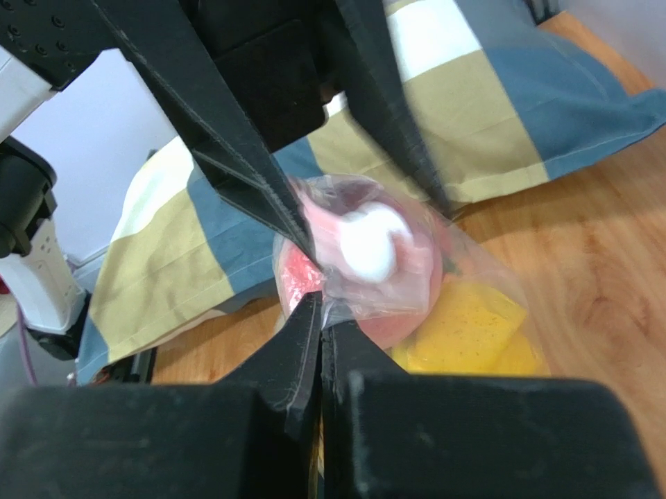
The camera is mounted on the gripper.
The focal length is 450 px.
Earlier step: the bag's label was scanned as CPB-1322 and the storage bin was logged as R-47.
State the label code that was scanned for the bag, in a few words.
Label code CPB-1322
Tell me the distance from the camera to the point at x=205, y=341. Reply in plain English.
The estimated depth of the point at x=205, y=341 from the camera is 613 mm.
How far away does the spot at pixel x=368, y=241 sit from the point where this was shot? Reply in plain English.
The spot at pixel x=368, y=241 sits 152 mm from the camera.
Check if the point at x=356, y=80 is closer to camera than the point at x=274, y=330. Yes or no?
yes
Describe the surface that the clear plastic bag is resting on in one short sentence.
It is resting on a light brown surface with a wood grain.
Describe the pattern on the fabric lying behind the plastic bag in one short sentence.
The fabric has broad blocks of blue, tan and white.
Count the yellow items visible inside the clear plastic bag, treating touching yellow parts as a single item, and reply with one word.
One
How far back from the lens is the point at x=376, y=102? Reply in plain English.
From the lens, the point at x=376, y=102 is about 168 mm away.
